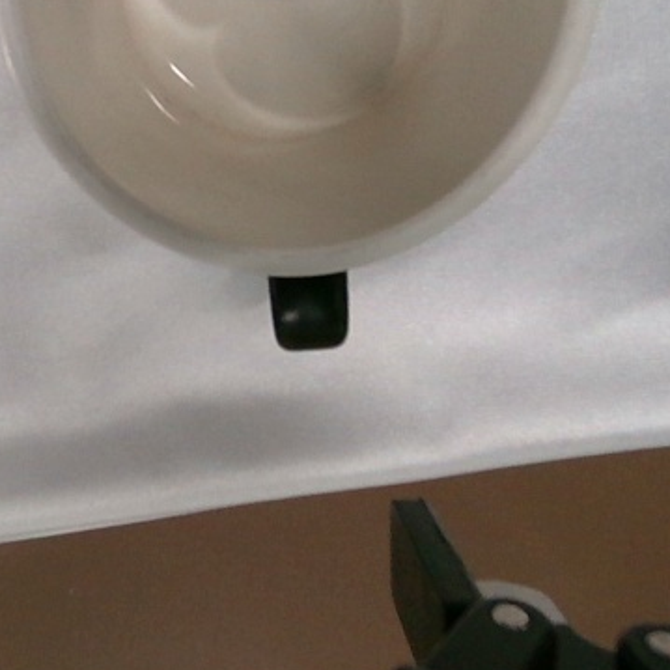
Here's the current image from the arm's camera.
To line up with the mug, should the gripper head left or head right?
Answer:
Right
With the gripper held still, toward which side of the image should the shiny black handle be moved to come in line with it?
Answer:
Left
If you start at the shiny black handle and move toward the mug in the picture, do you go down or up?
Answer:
Up
